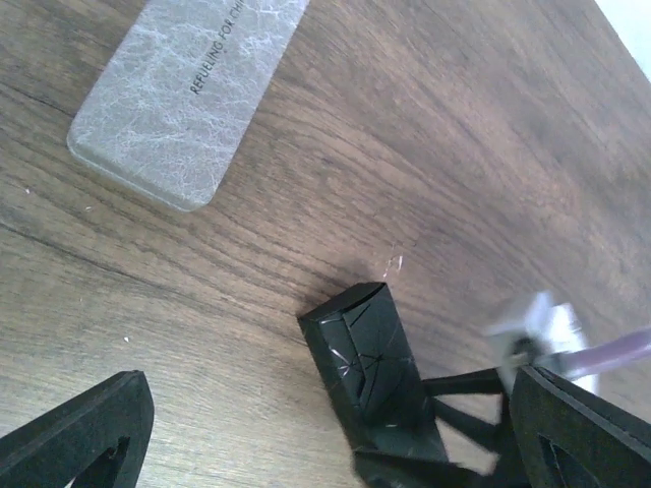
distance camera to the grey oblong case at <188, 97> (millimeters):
189
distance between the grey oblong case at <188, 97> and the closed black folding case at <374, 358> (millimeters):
176
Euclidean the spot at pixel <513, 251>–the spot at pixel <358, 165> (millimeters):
193
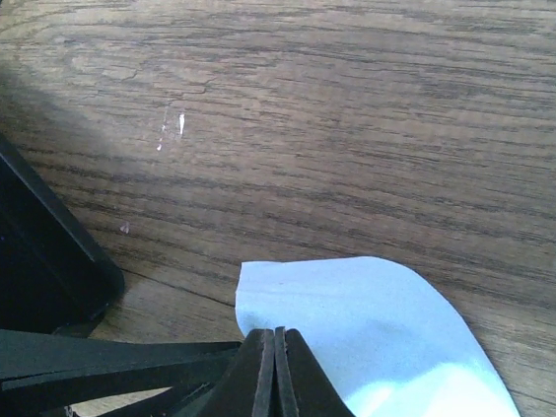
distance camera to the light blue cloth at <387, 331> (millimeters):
149
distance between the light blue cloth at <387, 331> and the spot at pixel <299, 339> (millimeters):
77
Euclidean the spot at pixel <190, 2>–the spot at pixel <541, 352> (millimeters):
228
